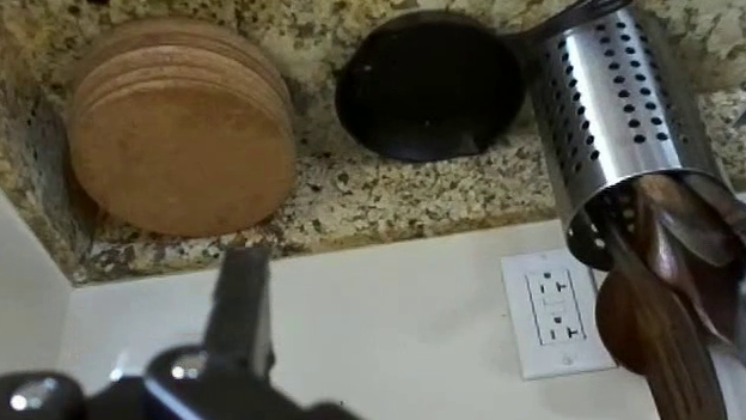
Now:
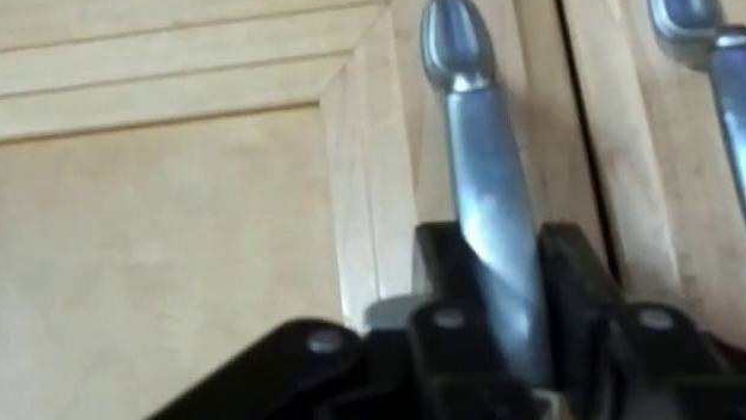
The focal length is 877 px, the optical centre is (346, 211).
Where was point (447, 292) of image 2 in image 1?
on the gripper
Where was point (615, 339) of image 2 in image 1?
on the gripper
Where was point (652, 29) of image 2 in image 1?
out of view
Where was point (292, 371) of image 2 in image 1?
on the gripper
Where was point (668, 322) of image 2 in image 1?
on the gripper
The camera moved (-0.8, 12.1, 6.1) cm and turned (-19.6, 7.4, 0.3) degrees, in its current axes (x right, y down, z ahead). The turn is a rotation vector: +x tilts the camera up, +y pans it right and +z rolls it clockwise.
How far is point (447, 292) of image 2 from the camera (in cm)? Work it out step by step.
In image 1: it moves with the camera, so can't triangulate
Depth ≈ 13.8 cm
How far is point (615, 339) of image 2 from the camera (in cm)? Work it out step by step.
In image 1: it moves with the camera, so can't triangulate
Depth ≈ 12.8 cm
